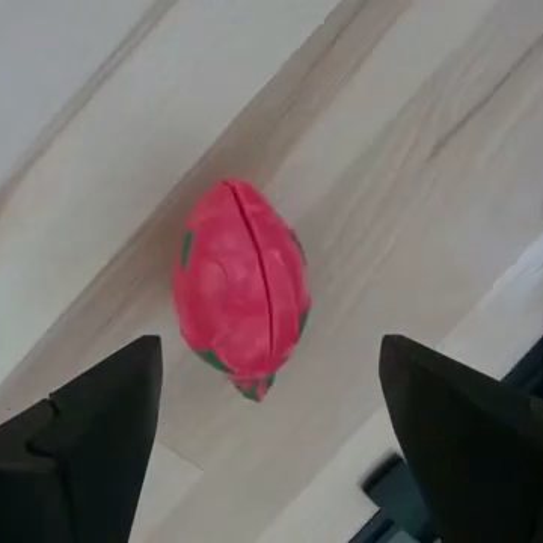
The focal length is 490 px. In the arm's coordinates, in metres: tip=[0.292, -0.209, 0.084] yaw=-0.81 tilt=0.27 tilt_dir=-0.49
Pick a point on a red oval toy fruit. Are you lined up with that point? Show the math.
Red oval toy fruit: at (243, 302)
Going straight down, the gripper lands at: (234, 308)
Gap right in the image: about 0.003 m
Gap up in the image: about 0.001 m
Image right, in the arm's axes = (cos(yaw), sin(yaw)) = (cos(-0.81), sin(-0.81)) = (0.689, -0.724)
Image up, in the arm's axes = (-sin(yaw), cos(yaw)) = (0.724, 0.689)
Move = gap right * image right + gap up * image up = 0.003 * (0.689, -0.724) + 0.001 * (0.724, 0.689) = (0.003, -0.001) m
Goal = tip + move = (0.292, -0.209) + (0.003, -0.001) = (0.295, -0.210) m
Length of the move = sqrt(0.003^2 + (-0.001)^2) = 0.003 m
Lined up (within 0.02 m)? 0.003 < 0.02, so yes
